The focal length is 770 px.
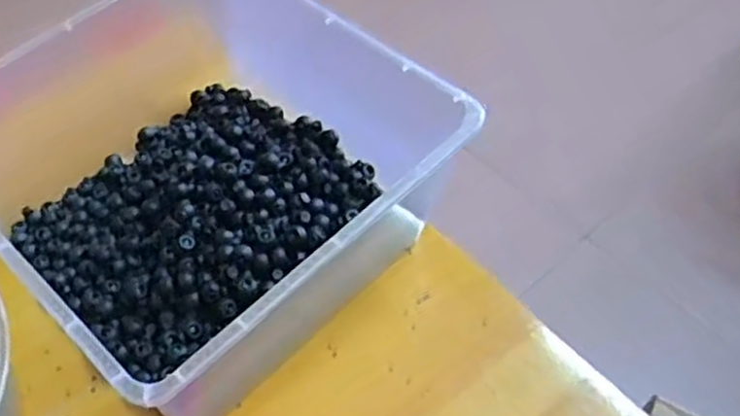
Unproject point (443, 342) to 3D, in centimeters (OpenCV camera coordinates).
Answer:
(5.2, 9.9, 57.3)

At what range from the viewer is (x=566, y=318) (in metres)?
1.230

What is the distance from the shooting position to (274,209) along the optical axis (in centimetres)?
58.3

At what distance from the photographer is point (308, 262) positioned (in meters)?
0.449

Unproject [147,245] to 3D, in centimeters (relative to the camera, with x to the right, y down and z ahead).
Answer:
(-17.3, 2.9, 57.5)

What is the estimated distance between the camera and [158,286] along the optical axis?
0.557 metres

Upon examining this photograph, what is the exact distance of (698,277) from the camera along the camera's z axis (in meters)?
1.135

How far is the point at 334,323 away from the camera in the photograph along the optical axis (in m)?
0.579

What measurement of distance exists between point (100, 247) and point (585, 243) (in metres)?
0.791

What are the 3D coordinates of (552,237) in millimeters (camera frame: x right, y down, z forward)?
(271, 45, 1195)

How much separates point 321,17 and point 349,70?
4.5 centimetres

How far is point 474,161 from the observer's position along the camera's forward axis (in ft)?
4.071

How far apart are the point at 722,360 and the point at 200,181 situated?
0.845m

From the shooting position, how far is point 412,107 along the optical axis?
0.568 metres

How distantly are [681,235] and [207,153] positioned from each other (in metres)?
0.803

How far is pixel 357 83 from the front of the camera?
23.51 inches
